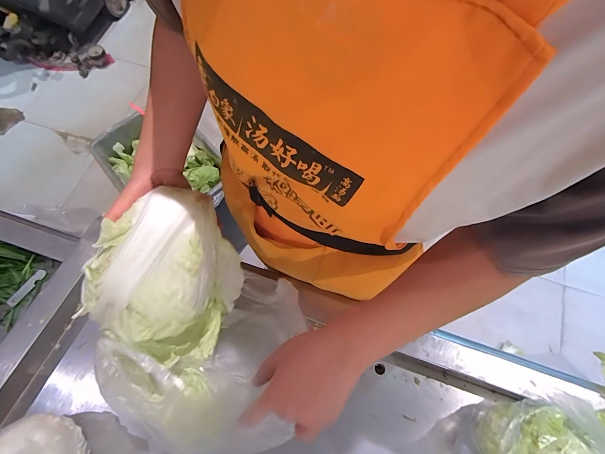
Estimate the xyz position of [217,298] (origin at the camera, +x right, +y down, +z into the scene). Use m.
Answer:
(-0.131, 0.110, 0.474)

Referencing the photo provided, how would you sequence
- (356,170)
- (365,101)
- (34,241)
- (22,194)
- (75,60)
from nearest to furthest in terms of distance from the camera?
1. (365,101)
2. (356,170)
3. (34,241)
4. (22,194)
5. (75,60)

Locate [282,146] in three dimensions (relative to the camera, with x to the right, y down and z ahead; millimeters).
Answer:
(-16, -65, 250)

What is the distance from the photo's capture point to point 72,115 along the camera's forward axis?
1.673m

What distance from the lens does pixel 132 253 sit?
1.155 feet

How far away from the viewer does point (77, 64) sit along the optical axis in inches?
69.23

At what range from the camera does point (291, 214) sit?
1.173 ft

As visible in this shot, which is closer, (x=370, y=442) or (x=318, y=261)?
(x=318, y=261)

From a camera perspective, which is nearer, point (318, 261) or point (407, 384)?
point (318, 261)

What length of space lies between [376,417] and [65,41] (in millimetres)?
2367

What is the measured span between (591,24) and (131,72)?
2212 millimetres

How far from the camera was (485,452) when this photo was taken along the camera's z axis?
1.372 ft

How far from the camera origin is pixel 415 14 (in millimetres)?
152

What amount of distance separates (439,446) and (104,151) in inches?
46.38

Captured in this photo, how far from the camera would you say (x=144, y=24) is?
1935 mm

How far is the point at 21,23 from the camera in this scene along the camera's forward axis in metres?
1.651

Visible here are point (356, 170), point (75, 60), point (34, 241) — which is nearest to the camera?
point (356, 170)

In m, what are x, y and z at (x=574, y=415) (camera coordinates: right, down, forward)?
(0.364, 0.251, 0.411)

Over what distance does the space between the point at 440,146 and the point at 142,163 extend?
0.390 metres

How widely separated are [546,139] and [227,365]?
0.483 meters

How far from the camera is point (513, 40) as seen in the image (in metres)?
0.137

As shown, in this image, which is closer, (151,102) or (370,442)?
(151,102)

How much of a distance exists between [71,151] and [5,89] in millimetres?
512
